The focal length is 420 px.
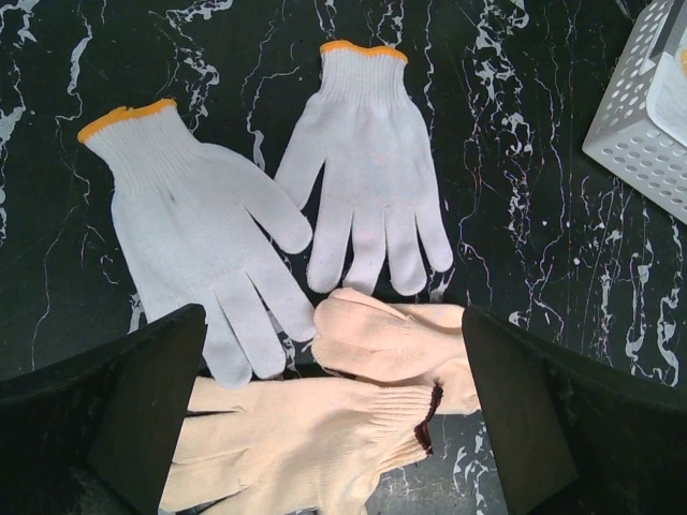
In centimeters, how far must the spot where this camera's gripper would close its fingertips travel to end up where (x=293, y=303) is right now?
18.0

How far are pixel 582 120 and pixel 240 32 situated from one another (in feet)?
1.116

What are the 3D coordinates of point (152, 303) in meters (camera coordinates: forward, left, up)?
(0.298, 0.129, -0.030)

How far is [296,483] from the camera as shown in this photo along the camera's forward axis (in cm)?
30.4

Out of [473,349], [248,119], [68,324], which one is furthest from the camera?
[248,119]

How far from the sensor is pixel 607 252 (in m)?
0.409

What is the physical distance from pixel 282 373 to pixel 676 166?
1.259 feet

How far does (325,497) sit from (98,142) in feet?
0.984

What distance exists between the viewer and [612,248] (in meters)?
0.411

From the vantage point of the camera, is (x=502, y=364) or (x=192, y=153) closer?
(x=502, y=364)

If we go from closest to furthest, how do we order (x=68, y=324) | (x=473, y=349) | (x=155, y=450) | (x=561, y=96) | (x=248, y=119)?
(x=155, y=450) < (x=473, y=349) < (x=68, y=324) < (x=248, y=119) < (x=561, y=96)

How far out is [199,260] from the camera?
1.028ft

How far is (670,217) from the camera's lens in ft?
1.421

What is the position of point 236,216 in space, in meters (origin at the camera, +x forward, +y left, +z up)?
(0.323, 0.076, 0.035)

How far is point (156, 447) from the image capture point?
110 millimetres

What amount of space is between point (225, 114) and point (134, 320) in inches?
6.90

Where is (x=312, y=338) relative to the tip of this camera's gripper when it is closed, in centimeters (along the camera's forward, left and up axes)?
(18.1, 1.7, -4.2)

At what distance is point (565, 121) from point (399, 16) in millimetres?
193

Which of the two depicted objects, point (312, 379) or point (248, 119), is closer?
point (312, 379)

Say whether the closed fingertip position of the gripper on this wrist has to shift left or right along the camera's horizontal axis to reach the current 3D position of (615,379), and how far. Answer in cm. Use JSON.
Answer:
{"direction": "right", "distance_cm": 5.6}

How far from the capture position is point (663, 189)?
0.401 metres

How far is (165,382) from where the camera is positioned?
4.54 inches

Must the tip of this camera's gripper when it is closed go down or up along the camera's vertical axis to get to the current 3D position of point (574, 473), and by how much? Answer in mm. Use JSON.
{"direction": "down", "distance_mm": 22}

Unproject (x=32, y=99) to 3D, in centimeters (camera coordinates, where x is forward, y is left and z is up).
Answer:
(30.7, 22.3, 12.0)

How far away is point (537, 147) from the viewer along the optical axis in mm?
405

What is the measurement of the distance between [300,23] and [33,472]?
1.256 ft

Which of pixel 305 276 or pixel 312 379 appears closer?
pixel 312 379
